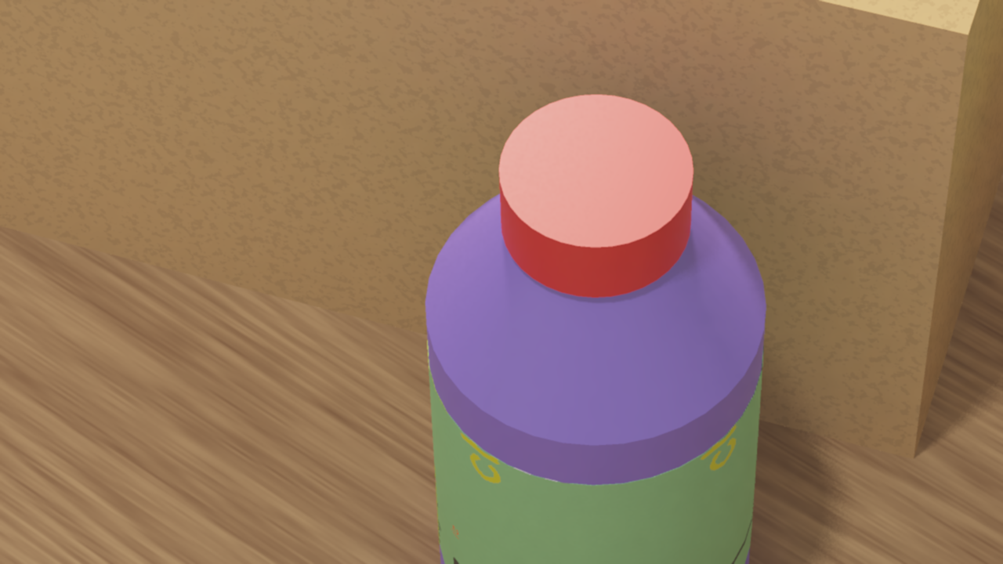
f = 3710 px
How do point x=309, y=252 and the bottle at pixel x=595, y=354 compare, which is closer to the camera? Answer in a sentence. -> The nearer to the camera, of point x=309, y=252 and the bottle at pixel x=595, y=354, is the bottle at pixel x=595, y=354.
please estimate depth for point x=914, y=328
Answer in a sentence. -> Looking through the camera, point x=914, y=328 is about 0.647m away.
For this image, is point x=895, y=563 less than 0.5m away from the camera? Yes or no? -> No.
